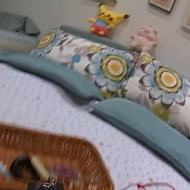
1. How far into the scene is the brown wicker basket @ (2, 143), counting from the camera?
Approximately 396 millimetres.
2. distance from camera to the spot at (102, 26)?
Approximately 1380 millimetres.
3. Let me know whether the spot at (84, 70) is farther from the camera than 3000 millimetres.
No
